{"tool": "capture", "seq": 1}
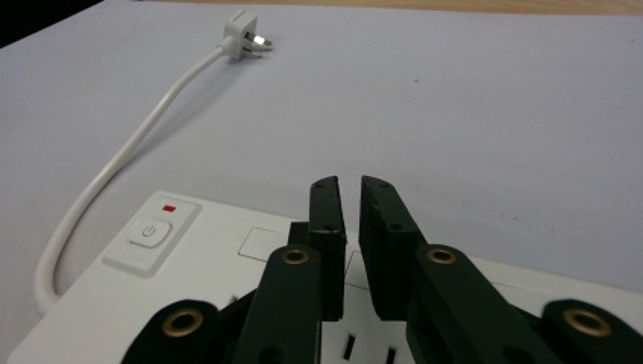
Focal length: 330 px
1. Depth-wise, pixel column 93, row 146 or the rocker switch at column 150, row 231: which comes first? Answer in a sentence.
Comparing pixel column 93, row 146 with the rocker switch at column 150, row 231, the nearer to the camera is the rocker switch at column 150, row 231.
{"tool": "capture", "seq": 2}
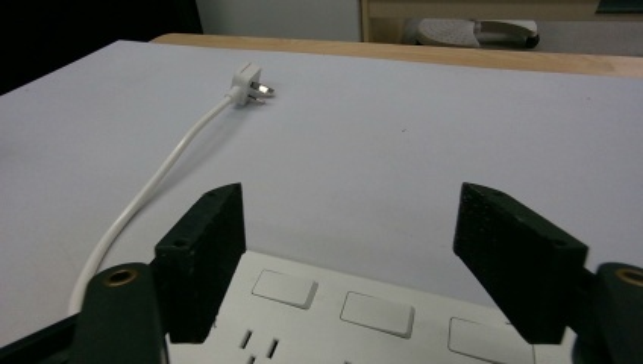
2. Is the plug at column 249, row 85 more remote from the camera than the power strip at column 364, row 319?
Yes
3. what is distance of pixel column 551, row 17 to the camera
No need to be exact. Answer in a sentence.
Measured from the camera, pixel column 551, row 17 is 111 centimetres away.
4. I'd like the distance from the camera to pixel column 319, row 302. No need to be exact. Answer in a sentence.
The camera sees pixel column 319, row 302 at a depth of 15 centimetres.
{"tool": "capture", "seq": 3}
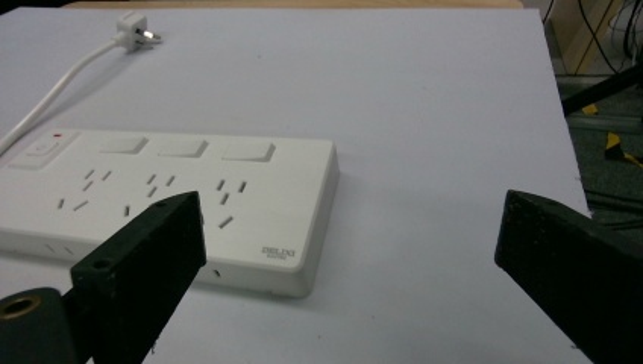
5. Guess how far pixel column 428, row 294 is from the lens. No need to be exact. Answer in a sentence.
The z-distance from the camera to pixel column 428, row 294 is 15 centimetres.
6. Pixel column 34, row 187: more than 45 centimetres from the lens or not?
No
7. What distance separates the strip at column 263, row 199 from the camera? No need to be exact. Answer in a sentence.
The image puts the strip at column 263, row 199 at a depth of 17 centimetres.
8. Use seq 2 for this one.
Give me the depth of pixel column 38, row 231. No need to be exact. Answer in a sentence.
From where the picture was taken, pixel column 38, row 231 is about 24 centimetres away.
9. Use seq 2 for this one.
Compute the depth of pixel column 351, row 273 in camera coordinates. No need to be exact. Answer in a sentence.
From the lens, pixel column 351, row 273 is about 18 centimetres away.
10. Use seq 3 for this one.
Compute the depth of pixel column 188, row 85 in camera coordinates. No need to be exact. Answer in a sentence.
The image puts pixel column 188, row 85 at a depth of 31 centimetres.
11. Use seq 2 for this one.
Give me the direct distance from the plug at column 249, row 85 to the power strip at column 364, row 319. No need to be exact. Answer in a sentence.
The straight-line distance between the plug at column 249, row 85 and the power strip at column 364, row 319 is 25 centimetres.
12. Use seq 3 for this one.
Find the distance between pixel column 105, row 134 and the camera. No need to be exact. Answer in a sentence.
Pixel column 105, row 134 has a depth from the camera of 22 centimetres.
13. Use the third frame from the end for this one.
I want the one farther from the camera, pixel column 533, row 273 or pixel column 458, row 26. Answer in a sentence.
Out of pixel column 533, row 273 and pixel column 458, row 26, the one further from the camera is pixel column 458, row 26.
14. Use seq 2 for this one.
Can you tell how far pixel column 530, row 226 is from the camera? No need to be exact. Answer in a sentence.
The distance between the lens and pixel column 530, row 226 is 7 centimetres.
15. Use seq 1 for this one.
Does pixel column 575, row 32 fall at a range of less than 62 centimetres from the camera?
Yes
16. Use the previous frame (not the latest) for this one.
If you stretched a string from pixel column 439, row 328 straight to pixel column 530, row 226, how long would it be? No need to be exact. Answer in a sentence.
Going straight from pixel column 439, row 328 to pixel column 530, row 226 covers 8 centimetres.
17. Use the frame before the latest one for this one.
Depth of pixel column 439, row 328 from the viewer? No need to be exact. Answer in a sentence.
Relative to the camera, pixel column 439, row 328 sits at a depth of 13 centimetres.
